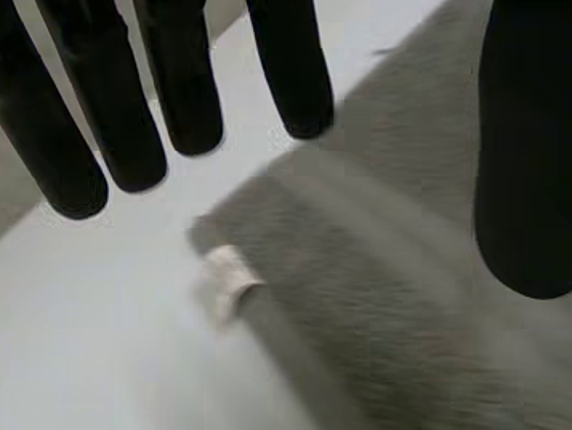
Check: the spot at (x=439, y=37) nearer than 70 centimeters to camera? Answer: yes
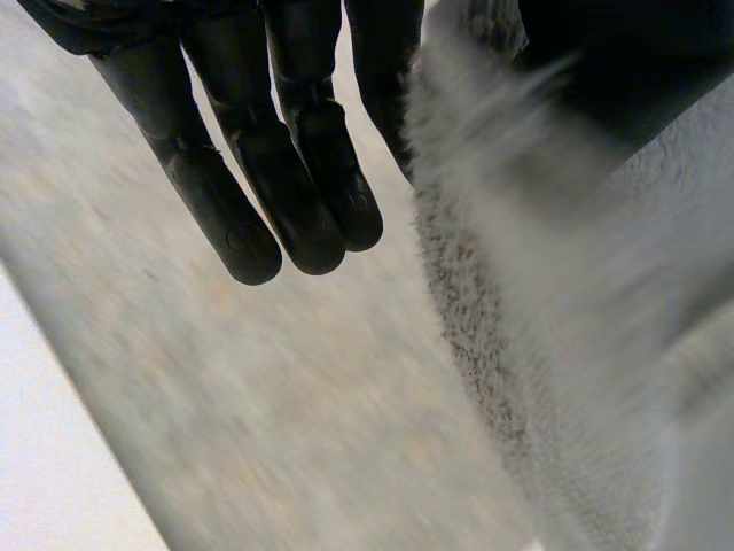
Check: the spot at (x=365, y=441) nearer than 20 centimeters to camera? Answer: no
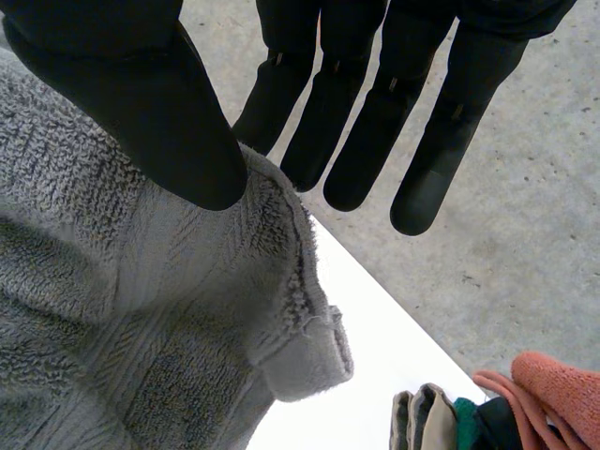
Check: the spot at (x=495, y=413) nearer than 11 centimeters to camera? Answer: no
